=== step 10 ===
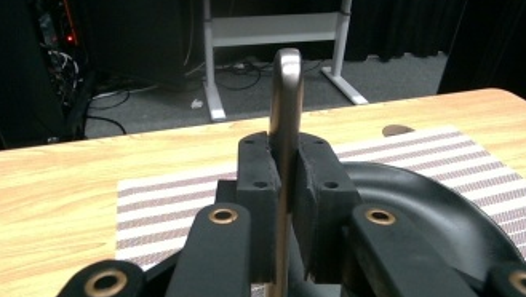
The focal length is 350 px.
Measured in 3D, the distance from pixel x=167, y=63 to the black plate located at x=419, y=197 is 143.3 centimetres.
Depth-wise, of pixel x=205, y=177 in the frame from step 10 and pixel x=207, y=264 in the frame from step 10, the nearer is pixel x=207, y=264 in the frame from step 10.
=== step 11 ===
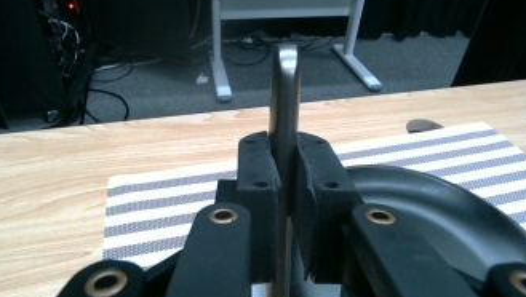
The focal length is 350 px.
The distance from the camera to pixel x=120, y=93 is 157.5 centimetres.
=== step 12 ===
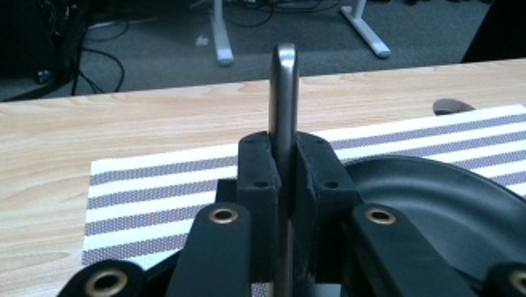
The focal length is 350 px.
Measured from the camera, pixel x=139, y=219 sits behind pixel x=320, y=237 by 17.7 centimetres.
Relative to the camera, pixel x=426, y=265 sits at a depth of 5.8 centimetres.
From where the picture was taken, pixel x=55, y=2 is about 131.8 centimetres away.
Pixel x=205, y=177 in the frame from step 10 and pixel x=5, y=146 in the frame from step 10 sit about 117.6 centimetres from each other.
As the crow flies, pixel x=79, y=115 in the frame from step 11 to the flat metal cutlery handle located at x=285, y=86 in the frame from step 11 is 153.0 centimetres.
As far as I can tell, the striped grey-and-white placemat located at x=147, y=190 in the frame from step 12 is 27.3 centimetres from the camera.
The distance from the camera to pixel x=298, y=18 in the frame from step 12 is 182.4 centimetres.
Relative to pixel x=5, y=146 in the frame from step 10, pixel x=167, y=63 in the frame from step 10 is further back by 38.4 centimetres.
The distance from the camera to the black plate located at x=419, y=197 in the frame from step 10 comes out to 35.3 centimetres.
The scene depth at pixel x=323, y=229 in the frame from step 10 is 8.0 centimetres.
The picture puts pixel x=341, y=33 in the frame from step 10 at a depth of 187.7 centimetres.
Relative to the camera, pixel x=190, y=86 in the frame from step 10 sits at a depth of 191.0 centimetres.
